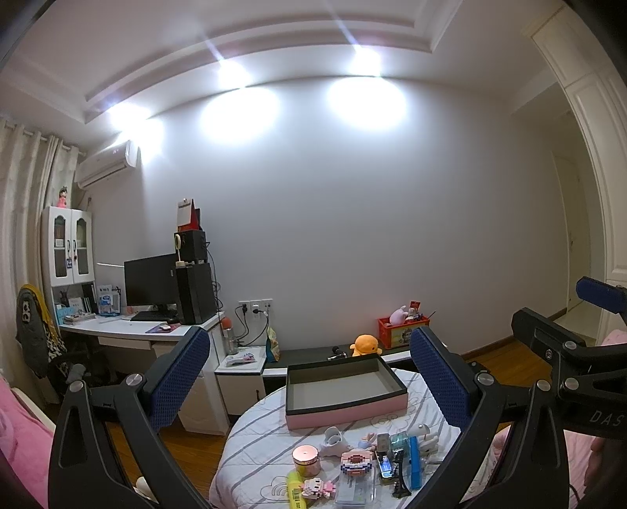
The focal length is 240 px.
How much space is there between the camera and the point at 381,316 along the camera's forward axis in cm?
165.0

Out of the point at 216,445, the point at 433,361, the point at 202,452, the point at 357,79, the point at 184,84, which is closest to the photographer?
the point at 433,361

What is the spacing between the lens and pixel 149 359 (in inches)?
67.60

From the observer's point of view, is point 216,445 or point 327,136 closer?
point 216,445

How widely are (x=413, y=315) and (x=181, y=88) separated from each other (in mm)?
2558

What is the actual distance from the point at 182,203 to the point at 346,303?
4.283ft

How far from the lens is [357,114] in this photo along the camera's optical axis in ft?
5.37

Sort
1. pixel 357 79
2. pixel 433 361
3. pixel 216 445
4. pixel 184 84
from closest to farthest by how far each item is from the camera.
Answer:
pixel 433 361
pixel 216 445
pixel 184 84
pixel 357 79

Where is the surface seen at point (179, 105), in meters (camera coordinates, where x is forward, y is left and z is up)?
(1.648, 1.170, 1.397)

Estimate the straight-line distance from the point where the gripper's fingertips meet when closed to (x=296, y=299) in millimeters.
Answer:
1540

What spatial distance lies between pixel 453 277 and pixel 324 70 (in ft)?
6.51

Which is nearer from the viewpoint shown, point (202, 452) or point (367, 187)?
point (202, 452)

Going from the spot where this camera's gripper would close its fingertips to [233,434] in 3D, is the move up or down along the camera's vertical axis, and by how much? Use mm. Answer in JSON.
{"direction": "down", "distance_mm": 359}

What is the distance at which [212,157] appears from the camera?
164.5cm

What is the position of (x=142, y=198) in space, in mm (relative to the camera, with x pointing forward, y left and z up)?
(1658, 1405, 504)

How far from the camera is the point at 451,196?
1644mm

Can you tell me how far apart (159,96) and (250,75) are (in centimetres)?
81.3

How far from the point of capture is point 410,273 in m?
1.65

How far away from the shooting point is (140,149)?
1659 mm

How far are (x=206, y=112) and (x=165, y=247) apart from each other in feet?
3.86

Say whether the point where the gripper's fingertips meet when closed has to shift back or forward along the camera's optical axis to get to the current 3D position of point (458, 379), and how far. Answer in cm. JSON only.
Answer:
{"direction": "back", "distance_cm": 6.6}

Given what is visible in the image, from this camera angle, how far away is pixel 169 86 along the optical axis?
134.8cm

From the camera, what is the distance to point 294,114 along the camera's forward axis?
1640mm

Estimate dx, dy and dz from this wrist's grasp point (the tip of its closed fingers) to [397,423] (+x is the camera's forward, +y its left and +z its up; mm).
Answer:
(270, -191, -320)

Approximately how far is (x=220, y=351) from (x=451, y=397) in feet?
5.25

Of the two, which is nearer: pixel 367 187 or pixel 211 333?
pixel 211 333

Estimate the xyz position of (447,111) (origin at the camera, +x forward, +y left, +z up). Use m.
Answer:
(1.632, -1.279, 1.337)
